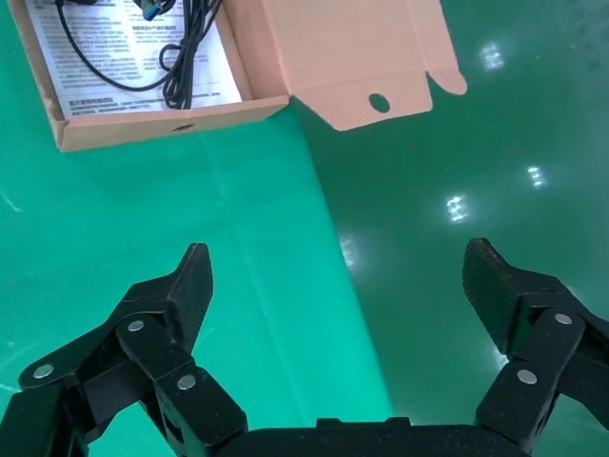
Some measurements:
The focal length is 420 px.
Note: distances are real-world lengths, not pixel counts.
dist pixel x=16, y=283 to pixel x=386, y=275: 332mm
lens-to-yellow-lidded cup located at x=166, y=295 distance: not found
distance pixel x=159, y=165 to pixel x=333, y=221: 176mm
